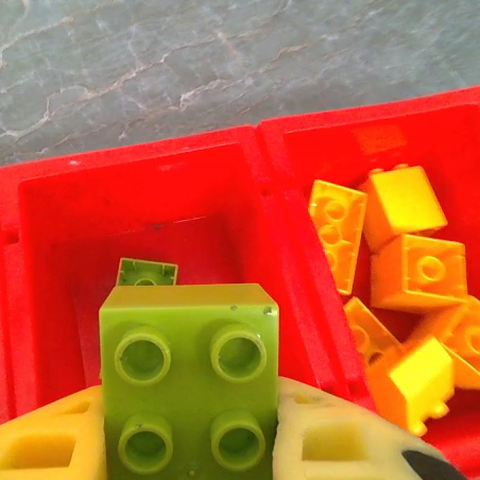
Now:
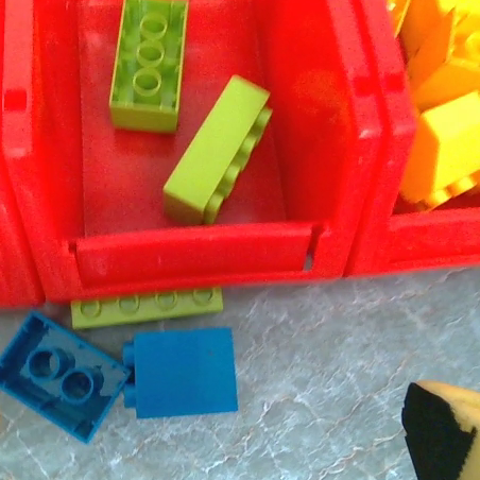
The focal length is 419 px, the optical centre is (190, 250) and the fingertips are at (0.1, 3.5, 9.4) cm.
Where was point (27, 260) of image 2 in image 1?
out of view
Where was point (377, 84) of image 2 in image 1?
[345, 391]
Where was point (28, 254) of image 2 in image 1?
out of view
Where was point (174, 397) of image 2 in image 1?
out of view
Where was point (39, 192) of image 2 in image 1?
out of view
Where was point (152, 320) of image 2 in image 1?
out of view
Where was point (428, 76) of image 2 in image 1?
[390, 296]
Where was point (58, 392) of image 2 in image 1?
out of view
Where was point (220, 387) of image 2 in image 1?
out of view
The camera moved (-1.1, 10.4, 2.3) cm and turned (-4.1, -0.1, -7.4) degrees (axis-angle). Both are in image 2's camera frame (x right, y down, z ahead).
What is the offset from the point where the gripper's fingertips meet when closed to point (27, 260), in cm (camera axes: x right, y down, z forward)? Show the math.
In image 1: out of view, so can't triangulate
Estimated depth ≈ 14.8 cm
Right of the camera = (x - centre x) × depth / focal length = (27 - 190) × 14.8 / 419 = -5.8 cm
Down from the camera = (y - centre y) × depth / focal length = (260 - 250) × 14.8 / 419 = 0.4 cm
From the fingertips = (right, down, depth) - fingertips = (-5.8, 0.4, 14.8) - (0.1, 3.5, 9.4) = (-5.9, -3.1, 5.4) cm
If I closed now, would that point be between the fingertips? no
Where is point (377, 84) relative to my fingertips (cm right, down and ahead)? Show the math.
In image 1: (345, 391)
Lens distortion: small
Corrected for the turn = (345, 391) rotated by (4.1, 0.1, 7.4) degrees = (325, 377)
Shift in y = 377 - 84 = 293 px
Pixels from centre = 377 - 250 = 127 px
Depth = (focal length × move down - pixels from centre × move ahead) / shift = (419 × 10.4 - 127 × 2.3) / 293 = (4357.6 - 292.1) / 293 = 4065.5 / 293 = 13.9 cm
Right of the camera = (x - centre x) × depth / focal length = (377 - 190) × 13.9 / 419 = 6.2 cm
Down from the camera = (y - centre y) × depth / focal length = (84 - 250) × 13.9 / 419 = -5.5 cm
From the fingertips = (right, down, depth) - fingertips = (6.2, -5.5, 13.9) - (0.1, 3.5, 9.4) = (6.1, -9.0, 4.5) cm
If I closed now, would that point be between the fingertips? no
